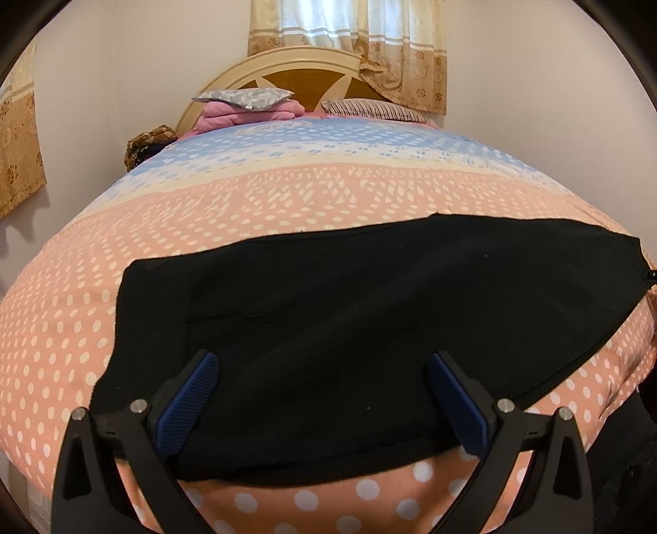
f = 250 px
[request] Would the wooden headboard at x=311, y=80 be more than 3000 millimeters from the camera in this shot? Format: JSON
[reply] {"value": false}
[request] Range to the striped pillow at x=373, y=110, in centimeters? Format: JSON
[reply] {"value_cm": 128.9}
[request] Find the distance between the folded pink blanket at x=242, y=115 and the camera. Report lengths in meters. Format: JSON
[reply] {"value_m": 1.058}
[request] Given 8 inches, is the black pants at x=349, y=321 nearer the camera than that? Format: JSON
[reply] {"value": true}
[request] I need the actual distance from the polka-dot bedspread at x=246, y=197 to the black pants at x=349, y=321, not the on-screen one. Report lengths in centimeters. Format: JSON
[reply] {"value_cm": 22.6}
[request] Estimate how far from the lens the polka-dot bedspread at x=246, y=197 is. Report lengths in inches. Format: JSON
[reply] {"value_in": 11.0}
